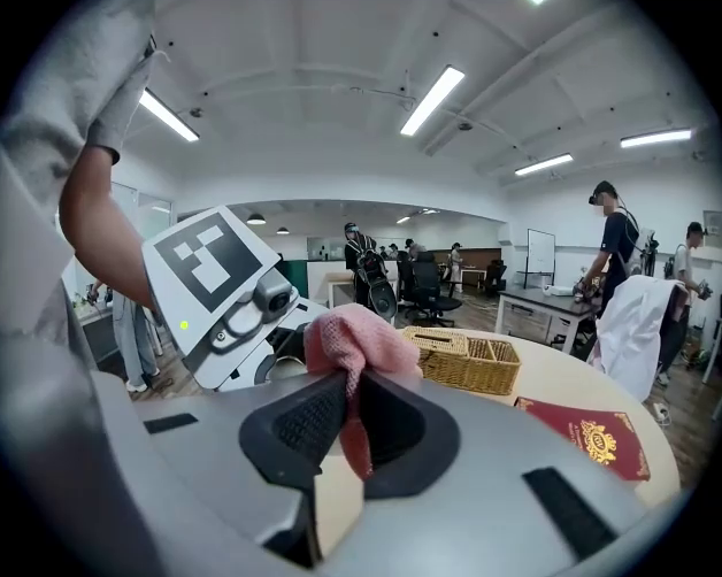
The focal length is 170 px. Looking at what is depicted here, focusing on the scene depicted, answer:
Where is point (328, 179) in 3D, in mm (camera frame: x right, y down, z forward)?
(-622, -2079, 2961)

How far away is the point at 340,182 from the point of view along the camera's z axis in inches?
118.61

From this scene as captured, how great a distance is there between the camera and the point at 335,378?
0.301 ft

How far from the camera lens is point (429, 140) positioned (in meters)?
2.758

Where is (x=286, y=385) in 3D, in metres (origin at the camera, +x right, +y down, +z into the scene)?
(-0.036, 0.048, 0.075)

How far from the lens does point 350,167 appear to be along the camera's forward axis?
296.7cm

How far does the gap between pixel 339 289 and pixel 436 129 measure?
3597 mm

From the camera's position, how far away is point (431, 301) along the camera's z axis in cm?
235.4

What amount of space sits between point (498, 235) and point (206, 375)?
583.4 centimetres

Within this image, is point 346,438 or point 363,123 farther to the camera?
point 363,123

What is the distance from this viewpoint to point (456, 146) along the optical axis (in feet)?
9.105

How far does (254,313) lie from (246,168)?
13.325 ft

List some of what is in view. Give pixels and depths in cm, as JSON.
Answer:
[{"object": "soft cloth", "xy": [351, 335], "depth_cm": 10.3}]

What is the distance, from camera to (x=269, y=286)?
4.45 inches

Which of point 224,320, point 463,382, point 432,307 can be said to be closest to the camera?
point 224,320

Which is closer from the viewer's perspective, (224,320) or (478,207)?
(224,320)

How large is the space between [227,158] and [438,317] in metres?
4.930

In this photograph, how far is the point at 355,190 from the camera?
3.098 meters
